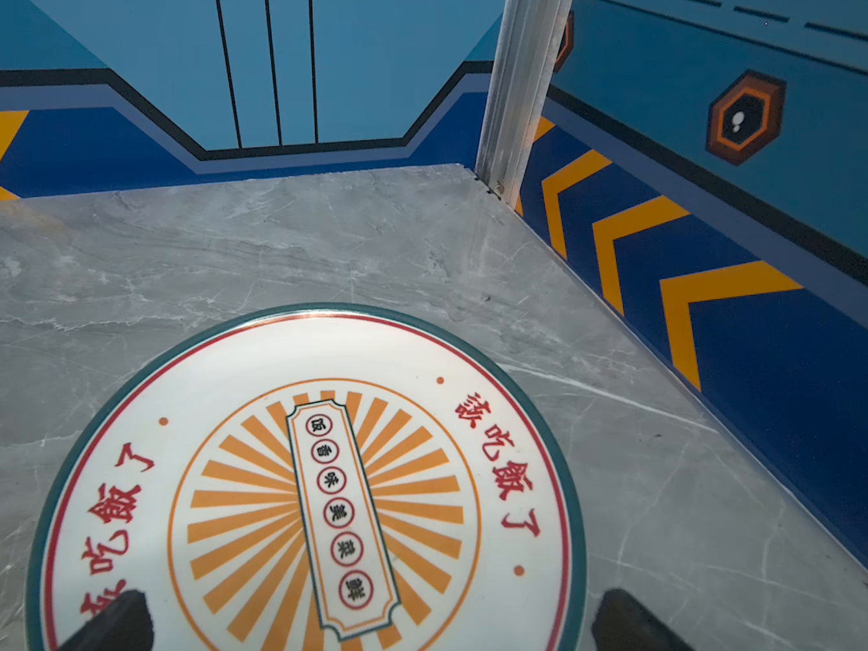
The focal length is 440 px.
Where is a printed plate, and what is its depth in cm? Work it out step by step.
Position in the image: (310, 524)
Edges: (37, 533), (582, 533)
Apparent size = 582 - 37 = 545 px
Actual size ≈ 17.5 cm
Distance from the camera = focal length · actual size / apparent size = 440 · 17.5 / 545 = 14.1 cm
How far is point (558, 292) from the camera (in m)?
0.31
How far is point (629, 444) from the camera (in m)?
0.22
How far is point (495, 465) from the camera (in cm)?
17.3
